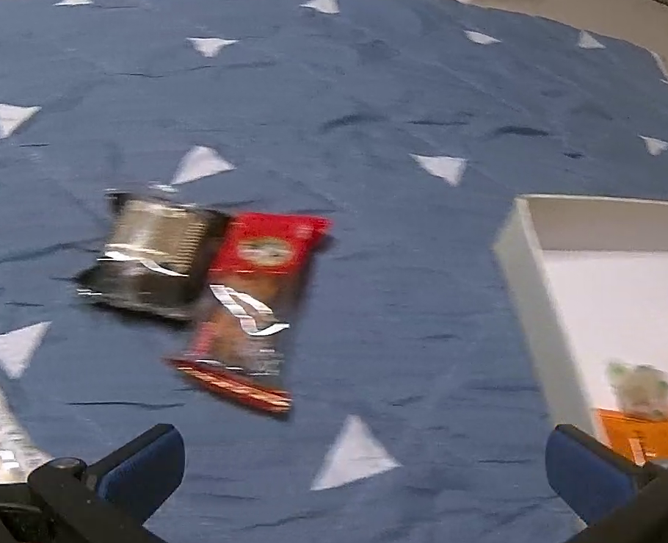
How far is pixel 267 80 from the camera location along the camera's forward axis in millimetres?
435

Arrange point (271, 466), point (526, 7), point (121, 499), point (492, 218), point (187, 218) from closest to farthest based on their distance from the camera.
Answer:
point (121, 499) < point (271, 466) < point (187, 218) < point (492, 218) < point (526, 7)

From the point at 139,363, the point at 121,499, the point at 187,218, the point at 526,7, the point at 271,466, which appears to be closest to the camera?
the point at 121,499

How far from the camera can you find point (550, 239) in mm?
357

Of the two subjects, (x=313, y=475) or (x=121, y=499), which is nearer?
(x=121, y=499)

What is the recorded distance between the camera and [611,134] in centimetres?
48.2

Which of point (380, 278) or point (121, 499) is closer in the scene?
point (121, 499)

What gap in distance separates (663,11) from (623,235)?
78.1 centimetres

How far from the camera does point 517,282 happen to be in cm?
32.4

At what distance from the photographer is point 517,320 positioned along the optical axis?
0.330m

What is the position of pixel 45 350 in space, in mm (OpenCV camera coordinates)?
(-157, 41, 267)

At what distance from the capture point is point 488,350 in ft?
1.031

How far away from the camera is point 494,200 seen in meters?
0.391

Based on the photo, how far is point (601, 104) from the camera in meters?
0.508

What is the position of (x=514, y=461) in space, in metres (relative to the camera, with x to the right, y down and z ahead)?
(0.097, 0.102, 0.273)

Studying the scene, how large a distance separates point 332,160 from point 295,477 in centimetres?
22.7

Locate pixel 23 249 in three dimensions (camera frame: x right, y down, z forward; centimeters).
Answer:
(-19.1, -1.6, 30.1)

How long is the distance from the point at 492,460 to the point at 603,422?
0.069m

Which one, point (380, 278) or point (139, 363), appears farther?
point (380, 278)

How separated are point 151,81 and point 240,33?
0.108 meters

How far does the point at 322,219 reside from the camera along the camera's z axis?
342mm

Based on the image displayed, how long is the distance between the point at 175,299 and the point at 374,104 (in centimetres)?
24.1

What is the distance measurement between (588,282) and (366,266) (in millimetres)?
157
